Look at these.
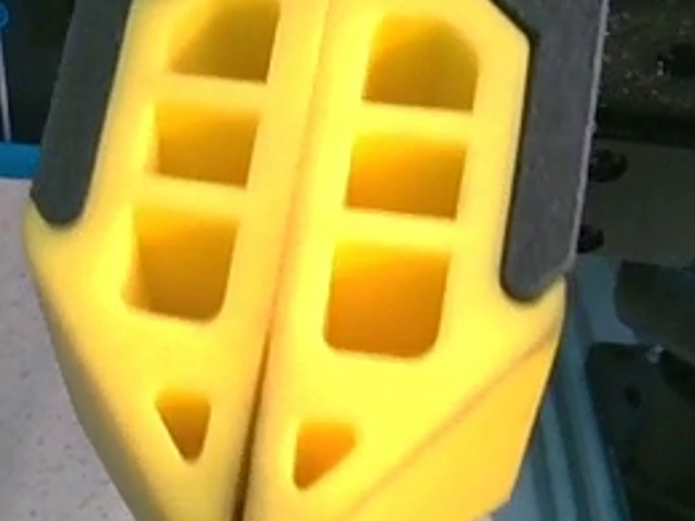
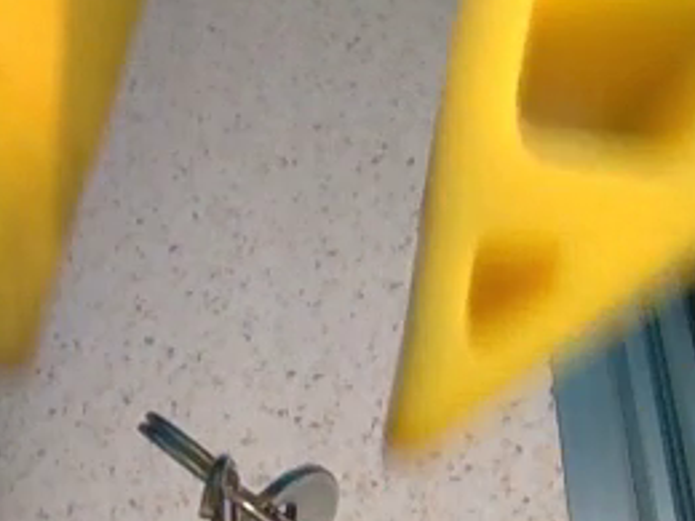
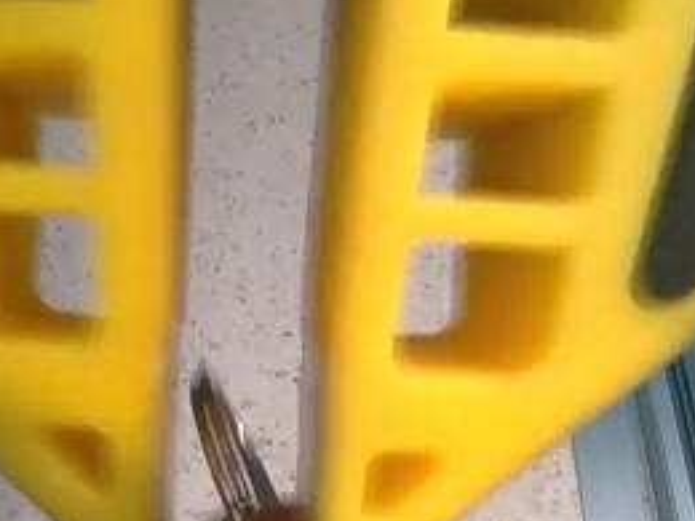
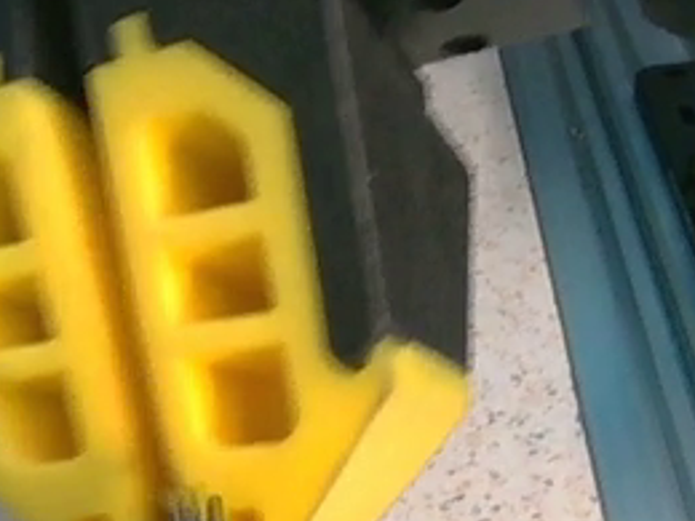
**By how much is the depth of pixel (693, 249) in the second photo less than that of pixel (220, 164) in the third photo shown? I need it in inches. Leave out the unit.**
15.1

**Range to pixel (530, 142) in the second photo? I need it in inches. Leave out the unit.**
2.5

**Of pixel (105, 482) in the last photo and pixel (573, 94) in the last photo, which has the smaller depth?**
pixel (105, 482) in the last photo

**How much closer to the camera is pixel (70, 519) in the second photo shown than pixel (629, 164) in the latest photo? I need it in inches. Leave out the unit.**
4.9

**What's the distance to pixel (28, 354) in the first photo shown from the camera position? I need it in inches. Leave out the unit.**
20.5

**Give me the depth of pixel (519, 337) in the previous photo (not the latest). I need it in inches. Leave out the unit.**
3.0

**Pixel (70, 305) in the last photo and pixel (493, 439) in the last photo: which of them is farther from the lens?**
pixel (493, 439) in the last photo

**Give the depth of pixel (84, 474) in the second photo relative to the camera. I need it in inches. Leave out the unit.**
14.1

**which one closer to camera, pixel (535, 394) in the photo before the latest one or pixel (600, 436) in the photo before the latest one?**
pixel (535, 394) in the photo before the latest one

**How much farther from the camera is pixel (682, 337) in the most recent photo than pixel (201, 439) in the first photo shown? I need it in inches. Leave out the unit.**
11.9

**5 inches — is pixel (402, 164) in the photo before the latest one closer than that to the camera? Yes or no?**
Yes.

